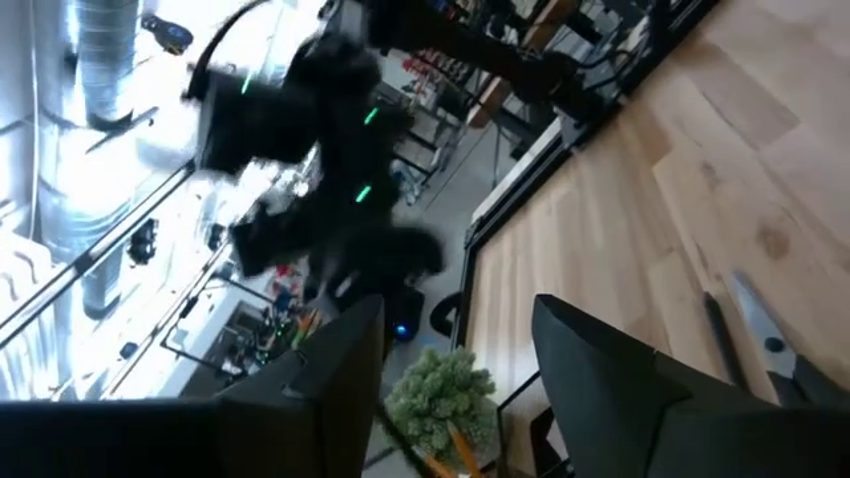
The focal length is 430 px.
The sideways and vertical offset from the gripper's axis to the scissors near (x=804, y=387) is 22.8 cm right and 12.3 cm down.
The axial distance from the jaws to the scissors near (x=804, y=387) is 12.7 cm.
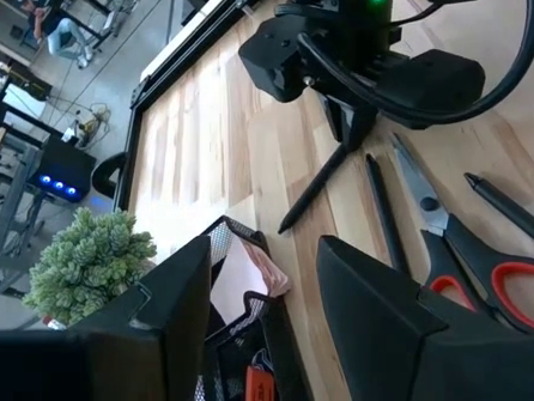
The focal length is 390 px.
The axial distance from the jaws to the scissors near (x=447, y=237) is 13.6 cm.
